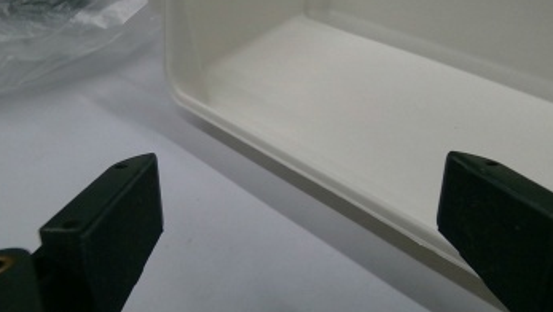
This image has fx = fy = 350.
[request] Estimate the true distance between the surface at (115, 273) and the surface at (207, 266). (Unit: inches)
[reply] About 3.2 inches.
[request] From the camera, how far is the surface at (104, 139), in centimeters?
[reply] About 19.7 centimeters.
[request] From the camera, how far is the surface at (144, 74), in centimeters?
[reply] About 24.4 centimeters.
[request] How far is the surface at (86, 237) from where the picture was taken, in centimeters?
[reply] About 6.1 centimeters.
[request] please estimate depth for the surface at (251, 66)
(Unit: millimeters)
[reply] About 254 millimeters.
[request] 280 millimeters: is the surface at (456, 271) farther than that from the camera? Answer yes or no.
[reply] No.
